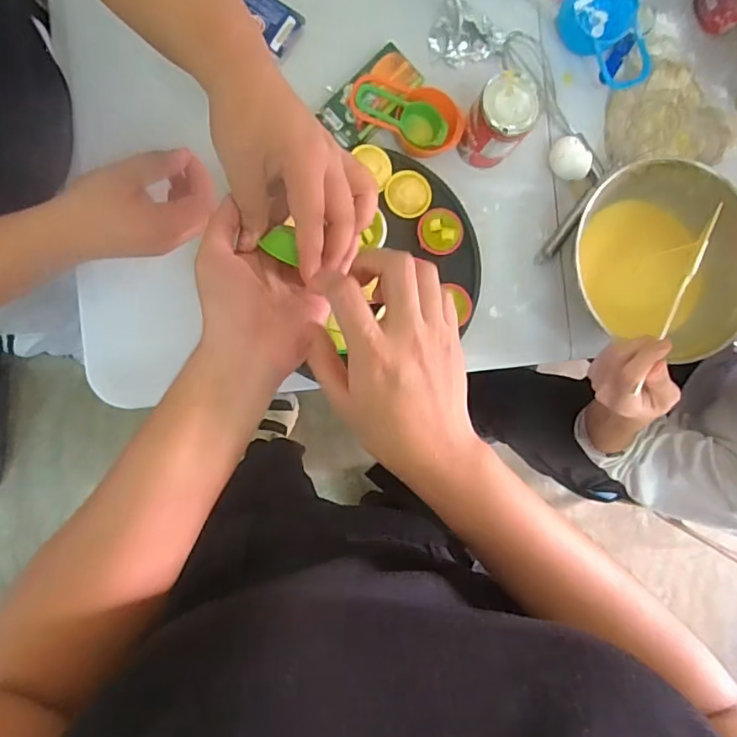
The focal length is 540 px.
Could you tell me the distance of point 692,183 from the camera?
25.84 inches

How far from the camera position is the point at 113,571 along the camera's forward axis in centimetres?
29.3

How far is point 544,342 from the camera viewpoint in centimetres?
69.7

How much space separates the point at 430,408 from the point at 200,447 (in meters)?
0.134

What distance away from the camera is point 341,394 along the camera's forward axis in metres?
0.315

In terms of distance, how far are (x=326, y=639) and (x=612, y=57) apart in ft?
2.502

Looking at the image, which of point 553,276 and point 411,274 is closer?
point 411,274

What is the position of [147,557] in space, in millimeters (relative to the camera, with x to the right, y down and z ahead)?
(-124, 106, 304)

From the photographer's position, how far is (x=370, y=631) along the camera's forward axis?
21.9 centimetres

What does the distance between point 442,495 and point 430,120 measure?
0.496m

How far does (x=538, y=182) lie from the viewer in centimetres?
68.2

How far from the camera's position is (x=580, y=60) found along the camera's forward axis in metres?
0.674

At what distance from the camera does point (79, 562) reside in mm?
294

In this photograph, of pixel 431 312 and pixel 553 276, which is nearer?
pixel 431 312

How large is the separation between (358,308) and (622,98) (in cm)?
59.8

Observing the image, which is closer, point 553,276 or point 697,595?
point 553,276

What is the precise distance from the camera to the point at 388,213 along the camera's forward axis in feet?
2.095

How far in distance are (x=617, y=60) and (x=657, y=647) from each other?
0.679 m

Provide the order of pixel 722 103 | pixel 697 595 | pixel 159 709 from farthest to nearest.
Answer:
pixel 697 595, pixel 722 103, pixel 159 709

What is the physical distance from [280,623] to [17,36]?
1.744 ft

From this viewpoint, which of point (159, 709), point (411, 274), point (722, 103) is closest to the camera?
point (159, 709)

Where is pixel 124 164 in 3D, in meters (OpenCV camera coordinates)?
(-0.178, -0.149, 0.394)

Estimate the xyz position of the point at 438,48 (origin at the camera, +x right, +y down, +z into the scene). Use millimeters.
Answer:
(85, -389, 657)
